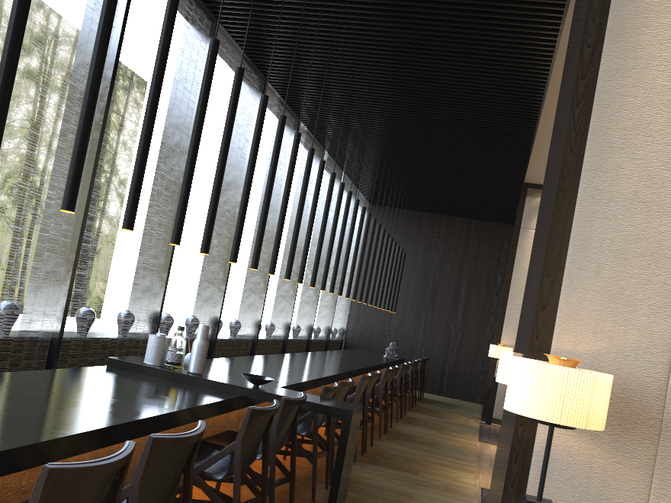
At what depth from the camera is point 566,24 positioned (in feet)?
19.6

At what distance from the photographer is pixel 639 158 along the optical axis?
292 centimetres

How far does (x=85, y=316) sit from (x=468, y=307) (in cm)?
1055

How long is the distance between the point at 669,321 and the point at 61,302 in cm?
406

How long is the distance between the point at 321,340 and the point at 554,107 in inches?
273

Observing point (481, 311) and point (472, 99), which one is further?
point (481, 311)

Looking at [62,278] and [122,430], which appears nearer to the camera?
[122,430]

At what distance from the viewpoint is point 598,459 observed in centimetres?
279

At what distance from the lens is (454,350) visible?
1461cm

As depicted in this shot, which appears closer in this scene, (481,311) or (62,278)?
(62,278)

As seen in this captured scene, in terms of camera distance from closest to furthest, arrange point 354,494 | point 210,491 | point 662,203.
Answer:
point 662,203
point 210,491
point 354,494

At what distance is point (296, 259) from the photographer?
10.8 metres

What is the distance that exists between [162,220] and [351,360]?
4.38m

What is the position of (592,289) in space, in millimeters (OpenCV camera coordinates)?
(1099, 162, 2890)

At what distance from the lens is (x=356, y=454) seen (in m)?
6.67

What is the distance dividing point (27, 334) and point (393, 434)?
4.96 metres

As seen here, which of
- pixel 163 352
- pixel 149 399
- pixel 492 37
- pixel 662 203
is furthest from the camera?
pixel 492 37

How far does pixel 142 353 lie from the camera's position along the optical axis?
6.37m

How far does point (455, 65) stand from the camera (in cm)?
670

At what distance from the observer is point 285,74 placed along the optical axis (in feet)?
25.8

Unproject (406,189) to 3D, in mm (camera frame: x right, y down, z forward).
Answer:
(1371, -1190, 13069)

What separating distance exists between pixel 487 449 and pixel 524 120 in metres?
4.10

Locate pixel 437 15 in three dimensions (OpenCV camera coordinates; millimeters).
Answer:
(847, -1961, 5728)
